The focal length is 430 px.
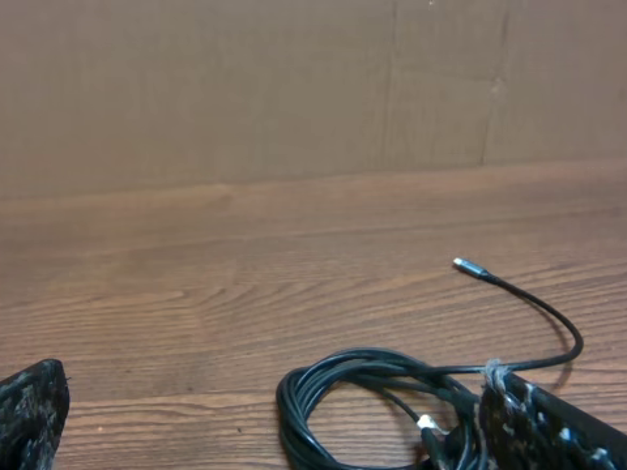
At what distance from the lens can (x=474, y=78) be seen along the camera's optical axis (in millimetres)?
578

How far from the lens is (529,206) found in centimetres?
51.9

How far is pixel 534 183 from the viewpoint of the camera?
576 mm

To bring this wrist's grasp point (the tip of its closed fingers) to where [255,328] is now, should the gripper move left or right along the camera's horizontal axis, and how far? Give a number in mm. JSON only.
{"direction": "left", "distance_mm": 40}

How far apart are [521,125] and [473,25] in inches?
6.28

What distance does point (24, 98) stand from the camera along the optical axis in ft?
1.697

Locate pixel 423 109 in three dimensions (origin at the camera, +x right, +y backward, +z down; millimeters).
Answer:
(149, -589, -171)

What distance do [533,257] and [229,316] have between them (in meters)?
0.297

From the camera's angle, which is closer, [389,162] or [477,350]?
[477,350]

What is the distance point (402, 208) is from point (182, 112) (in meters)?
0.311

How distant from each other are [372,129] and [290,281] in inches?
11.31

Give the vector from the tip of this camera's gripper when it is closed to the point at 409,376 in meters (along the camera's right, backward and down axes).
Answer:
(0.074, -0.201, 0.063)

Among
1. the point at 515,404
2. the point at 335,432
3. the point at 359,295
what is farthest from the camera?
the point at 359,295

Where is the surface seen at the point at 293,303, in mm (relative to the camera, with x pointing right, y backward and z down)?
(-18, -375, 61)

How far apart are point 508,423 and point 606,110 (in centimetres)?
68.3

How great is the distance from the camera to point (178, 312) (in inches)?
14.44

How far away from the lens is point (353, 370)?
29.8 cm

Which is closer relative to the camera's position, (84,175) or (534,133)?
(84,175)

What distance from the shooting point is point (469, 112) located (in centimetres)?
59.9

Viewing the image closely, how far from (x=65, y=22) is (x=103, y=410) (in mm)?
454

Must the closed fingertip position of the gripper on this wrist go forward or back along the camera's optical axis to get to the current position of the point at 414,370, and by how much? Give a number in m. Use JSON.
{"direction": "forward", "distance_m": 0.200}

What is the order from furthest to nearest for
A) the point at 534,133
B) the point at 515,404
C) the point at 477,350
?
the point at 534,133, the point at 477,350, the point at 515,404

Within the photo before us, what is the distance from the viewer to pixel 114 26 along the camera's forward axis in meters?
0.492

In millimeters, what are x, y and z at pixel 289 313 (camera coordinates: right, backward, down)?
(-21, -363, 68)

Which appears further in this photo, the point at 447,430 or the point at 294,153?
the point at 294,153

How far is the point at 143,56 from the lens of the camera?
0.512 m

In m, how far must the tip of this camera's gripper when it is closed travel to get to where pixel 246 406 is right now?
0.210
